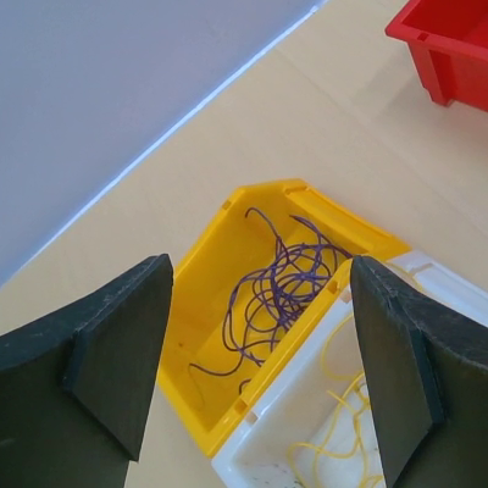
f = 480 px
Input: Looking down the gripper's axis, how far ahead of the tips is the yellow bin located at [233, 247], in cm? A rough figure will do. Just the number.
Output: 13
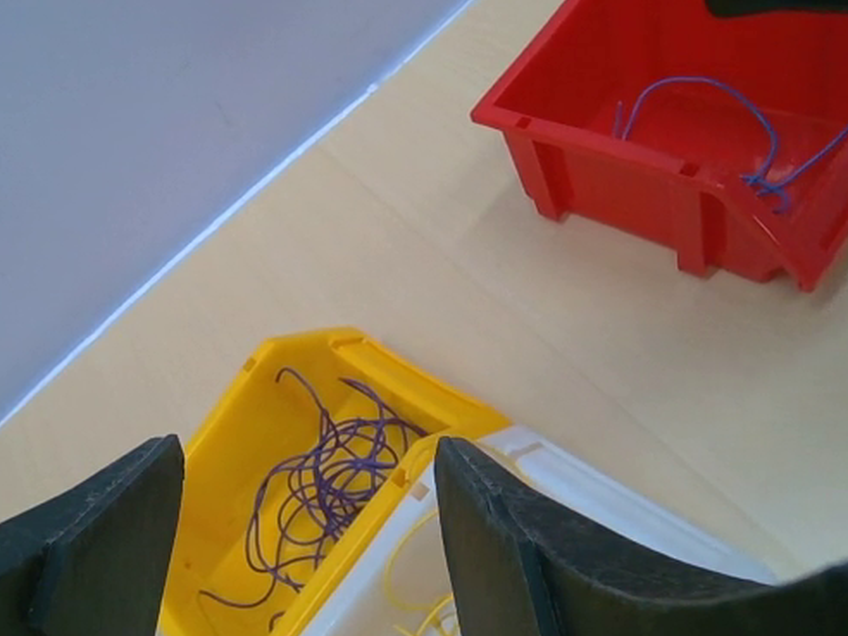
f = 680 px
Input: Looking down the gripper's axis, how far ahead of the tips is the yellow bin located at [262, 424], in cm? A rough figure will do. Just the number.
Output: 13
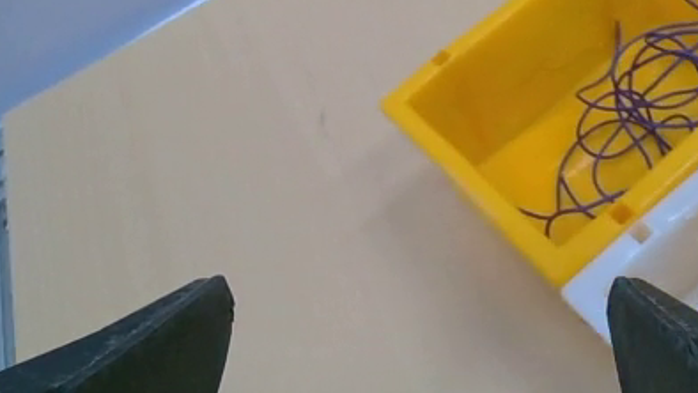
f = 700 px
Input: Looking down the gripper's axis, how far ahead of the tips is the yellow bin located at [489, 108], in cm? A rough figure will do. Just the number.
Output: 17
